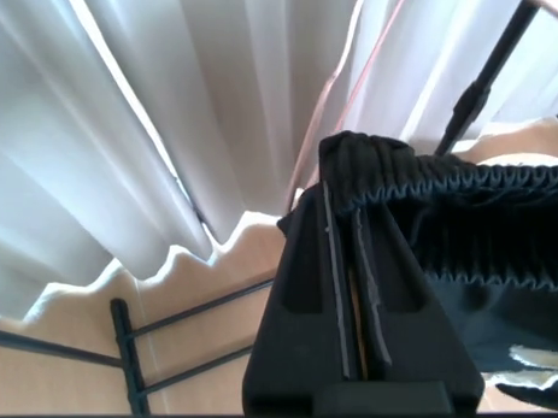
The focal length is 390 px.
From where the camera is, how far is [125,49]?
560mm

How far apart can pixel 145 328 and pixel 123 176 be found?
0.56 meters

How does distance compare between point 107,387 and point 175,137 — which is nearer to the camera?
point 175,137

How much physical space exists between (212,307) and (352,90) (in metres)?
0.77

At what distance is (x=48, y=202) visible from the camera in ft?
2.66

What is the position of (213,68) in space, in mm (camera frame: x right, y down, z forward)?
(-101, -224, 628)

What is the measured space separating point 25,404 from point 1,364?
0.454 feet

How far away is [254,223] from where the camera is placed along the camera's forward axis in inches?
51.28

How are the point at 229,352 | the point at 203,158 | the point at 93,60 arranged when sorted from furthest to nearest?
1. the point at 229,352
2. the point at 203,158
3. the point at 93,60

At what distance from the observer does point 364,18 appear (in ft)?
2.03

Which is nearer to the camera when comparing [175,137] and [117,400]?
[175,137]

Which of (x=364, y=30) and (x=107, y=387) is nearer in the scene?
(x=364, y=30)

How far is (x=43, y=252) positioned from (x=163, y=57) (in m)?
0.62

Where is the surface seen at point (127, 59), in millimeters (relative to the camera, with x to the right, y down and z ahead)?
(-215, -214, 574)

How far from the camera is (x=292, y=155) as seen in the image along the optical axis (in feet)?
2.99

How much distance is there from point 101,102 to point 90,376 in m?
0.85

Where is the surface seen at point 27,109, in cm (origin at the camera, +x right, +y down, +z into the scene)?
(-36.9, -14.8, 60.3)

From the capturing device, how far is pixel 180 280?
124.2cm

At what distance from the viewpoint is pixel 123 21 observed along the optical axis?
1.723 ft

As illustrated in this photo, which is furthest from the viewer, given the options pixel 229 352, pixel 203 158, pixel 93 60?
pixel 229 352

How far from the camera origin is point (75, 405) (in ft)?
3.61

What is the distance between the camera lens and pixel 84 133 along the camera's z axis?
0.68 meters

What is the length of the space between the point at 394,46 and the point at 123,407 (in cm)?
112.0
